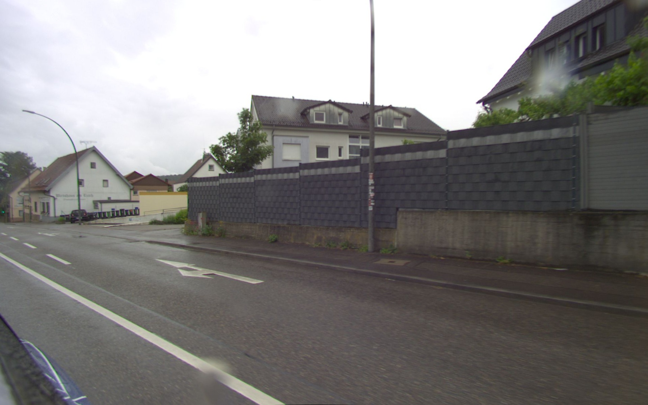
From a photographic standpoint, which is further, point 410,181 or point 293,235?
point 293,235

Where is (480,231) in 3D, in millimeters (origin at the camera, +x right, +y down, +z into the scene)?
(3570, 633, 7434)

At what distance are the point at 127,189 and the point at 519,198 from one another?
187 ft

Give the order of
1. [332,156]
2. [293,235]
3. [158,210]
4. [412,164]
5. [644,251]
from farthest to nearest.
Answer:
1. [158,210]
2. [332,156]
3. [293,235]
4. [412,164]
5. [644,251]

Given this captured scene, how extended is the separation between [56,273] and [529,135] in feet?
35.9

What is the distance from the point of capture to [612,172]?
608 centimetres

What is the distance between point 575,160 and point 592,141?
0.42 m

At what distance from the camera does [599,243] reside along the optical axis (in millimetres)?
6096

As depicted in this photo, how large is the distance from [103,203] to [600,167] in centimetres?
5770

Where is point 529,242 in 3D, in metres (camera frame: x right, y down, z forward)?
(4.27, 0.80, 6.83)

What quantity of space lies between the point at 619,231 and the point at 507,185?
197 cm

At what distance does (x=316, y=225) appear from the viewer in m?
11.0

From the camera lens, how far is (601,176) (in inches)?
244

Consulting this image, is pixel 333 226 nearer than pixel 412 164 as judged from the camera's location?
No

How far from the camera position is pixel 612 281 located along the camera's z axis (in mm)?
5820

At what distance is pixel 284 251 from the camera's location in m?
10.5

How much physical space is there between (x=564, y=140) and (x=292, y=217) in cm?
780

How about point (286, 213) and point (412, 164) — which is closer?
point (412, 164)

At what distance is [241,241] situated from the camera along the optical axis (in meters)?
13.1

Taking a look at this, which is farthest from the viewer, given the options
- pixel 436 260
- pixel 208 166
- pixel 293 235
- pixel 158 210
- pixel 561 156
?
pixel 208 166

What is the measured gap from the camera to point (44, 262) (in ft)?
32.7

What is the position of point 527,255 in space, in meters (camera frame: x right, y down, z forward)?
(4.22, 1.07, 6.84)

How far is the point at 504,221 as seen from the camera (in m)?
7.18
